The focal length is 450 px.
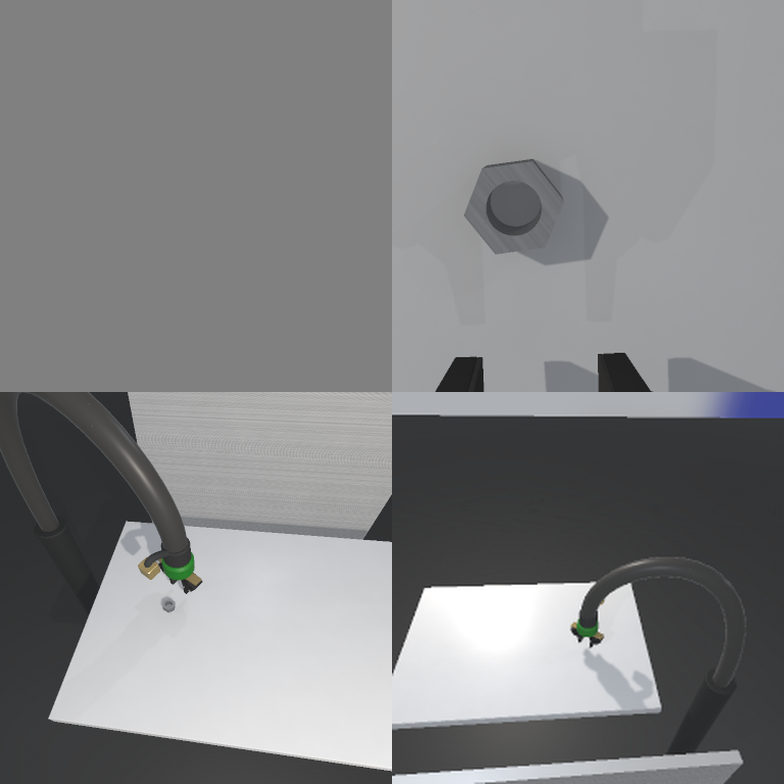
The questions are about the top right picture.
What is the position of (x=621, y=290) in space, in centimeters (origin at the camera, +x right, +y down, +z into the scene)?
(1.1, 3.1, 15.1)

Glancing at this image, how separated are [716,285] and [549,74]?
3.44 inches

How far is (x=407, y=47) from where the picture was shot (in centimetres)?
13.3

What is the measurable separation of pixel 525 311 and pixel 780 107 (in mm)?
104

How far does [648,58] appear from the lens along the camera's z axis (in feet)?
0.466

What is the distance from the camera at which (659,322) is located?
0.154 metres

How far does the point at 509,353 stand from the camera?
150 mm

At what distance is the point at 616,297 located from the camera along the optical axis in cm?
15.1

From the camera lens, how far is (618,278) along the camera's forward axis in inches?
5.93

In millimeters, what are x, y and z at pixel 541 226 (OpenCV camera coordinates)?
(-14, 9, 131)

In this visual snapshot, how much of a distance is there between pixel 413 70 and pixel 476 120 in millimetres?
25

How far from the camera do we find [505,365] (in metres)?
0.150

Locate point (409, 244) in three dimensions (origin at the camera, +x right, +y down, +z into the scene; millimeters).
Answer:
(-58, 16, 141)

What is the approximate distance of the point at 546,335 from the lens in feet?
0.494

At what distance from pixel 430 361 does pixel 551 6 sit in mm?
121

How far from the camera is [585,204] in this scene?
0.479 ft
